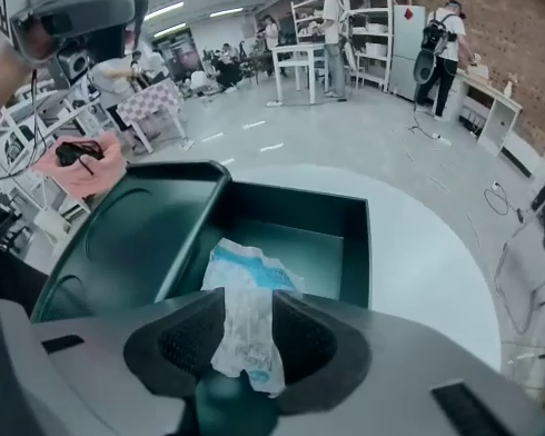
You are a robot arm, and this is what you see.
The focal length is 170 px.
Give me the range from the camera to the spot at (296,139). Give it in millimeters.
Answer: roughly 1904 mm
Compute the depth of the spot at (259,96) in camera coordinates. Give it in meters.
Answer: roughly 3.14 m
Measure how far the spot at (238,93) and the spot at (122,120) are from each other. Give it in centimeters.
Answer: roughly 287 cm
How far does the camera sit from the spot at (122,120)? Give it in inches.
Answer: roughly 65 in
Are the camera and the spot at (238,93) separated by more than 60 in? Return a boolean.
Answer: true
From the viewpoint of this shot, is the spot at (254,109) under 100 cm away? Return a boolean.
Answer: false
